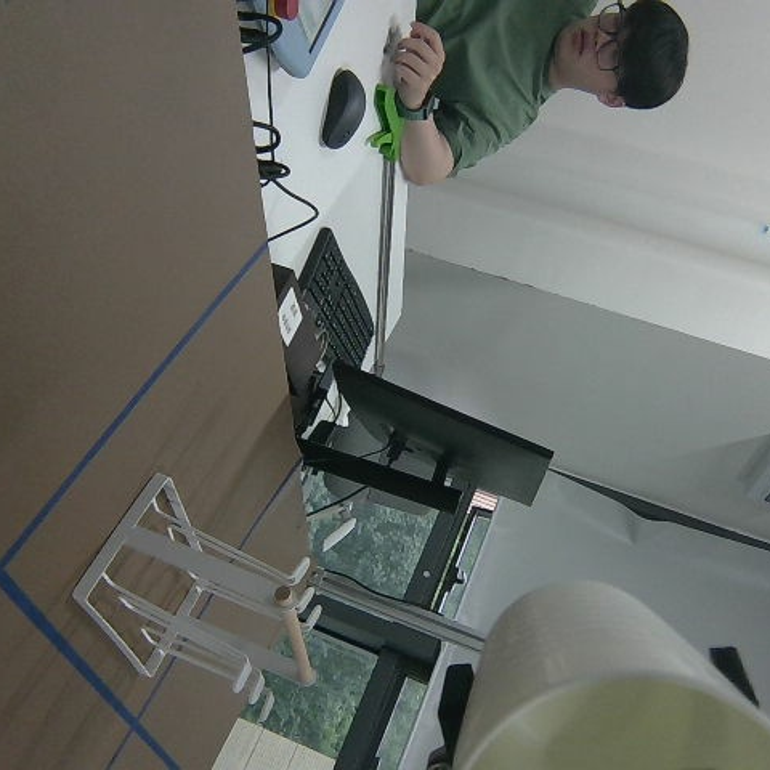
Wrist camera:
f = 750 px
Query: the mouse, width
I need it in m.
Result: 0.056 m
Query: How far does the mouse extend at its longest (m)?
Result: 0.104 m
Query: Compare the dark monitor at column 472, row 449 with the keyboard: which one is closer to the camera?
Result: the dark monitor
